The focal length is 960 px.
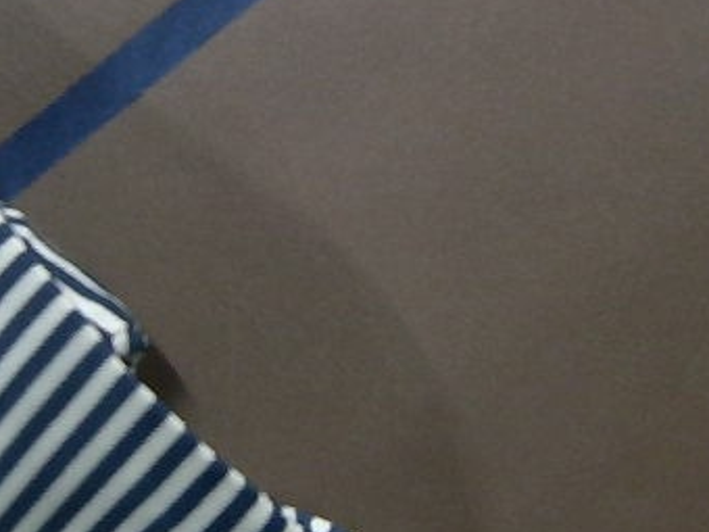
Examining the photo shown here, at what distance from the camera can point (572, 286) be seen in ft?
0.550

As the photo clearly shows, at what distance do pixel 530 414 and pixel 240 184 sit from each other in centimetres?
6.5

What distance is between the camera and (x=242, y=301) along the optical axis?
0.175 metres

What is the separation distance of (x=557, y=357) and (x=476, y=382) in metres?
0.014

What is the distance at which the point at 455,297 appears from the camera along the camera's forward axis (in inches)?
6.71

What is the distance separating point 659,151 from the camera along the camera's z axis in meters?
0.166

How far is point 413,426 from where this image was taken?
172mm

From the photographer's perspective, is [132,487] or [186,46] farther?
[186,46]

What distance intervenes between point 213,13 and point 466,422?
0.087 metres

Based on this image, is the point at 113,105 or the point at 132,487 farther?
the point at 113,105

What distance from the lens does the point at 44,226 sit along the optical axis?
18.1 centimetres

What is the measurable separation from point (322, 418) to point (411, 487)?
19 mm

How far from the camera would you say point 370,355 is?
0.565 ft

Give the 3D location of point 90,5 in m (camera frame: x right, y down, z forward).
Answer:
(-0.051, -0.050, 0.180)

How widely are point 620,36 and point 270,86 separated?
0.205ft

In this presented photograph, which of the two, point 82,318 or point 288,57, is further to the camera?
point 288,57

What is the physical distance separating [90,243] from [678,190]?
0.346ft

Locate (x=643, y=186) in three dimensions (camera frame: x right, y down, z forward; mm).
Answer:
(49, -14, 166)

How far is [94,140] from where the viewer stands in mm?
179

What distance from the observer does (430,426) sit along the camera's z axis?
0.562 feet

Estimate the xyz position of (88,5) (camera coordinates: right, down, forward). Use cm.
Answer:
(-5.1, -5.0, 18.0)
